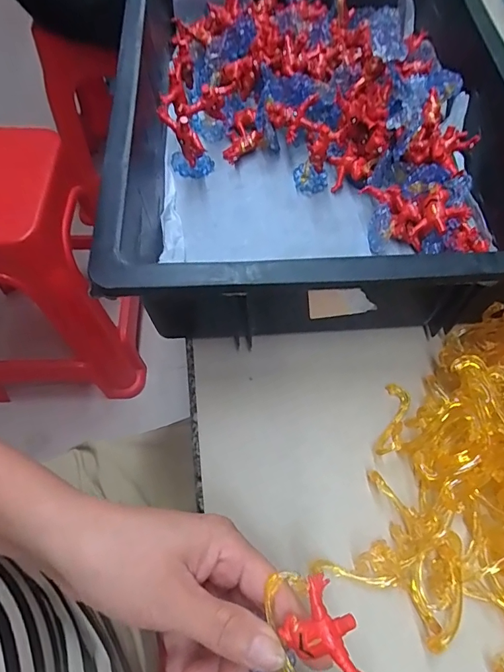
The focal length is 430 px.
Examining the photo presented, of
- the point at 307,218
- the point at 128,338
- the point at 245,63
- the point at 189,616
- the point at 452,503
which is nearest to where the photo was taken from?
the point at 189,616

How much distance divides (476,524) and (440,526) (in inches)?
1.15

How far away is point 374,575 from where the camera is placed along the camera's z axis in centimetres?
24.4

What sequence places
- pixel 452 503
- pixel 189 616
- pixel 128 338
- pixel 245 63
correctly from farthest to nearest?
1. pixel 128 338
2. pixel 245 63
3. pixel 452 503
4. pixel 189 616

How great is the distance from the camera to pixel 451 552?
0.775ft

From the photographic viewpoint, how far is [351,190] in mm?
405

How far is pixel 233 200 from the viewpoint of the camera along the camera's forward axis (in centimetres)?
39.6

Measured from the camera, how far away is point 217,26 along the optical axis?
0.472 meters

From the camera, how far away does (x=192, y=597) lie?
0.190m

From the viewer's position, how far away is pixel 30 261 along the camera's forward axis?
804 mm

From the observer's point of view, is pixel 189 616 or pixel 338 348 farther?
pixel 338 348

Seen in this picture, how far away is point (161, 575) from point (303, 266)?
176 mm

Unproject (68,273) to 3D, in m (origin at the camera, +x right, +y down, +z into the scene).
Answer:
(-0.331, -0.108, 0.843)

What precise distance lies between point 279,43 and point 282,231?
0.191m

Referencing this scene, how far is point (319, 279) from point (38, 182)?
0.829 metres

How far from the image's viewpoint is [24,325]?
113.2 cm

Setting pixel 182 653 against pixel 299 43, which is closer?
pixel 182 653

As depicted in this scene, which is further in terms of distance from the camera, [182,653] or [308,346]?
[308,346]

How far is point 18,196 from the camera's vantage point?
895 mm

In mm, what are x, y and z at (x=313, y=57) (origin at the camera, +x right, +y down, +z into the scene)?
(59, -250, 421)

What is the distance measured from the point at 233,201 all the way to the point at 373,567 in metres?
0.309

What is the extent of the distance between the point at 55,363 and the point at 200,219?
75.7 centimetres

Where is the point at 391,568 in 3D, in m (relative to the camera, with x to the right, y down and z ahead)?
(0.085, 0.141, 0.242)
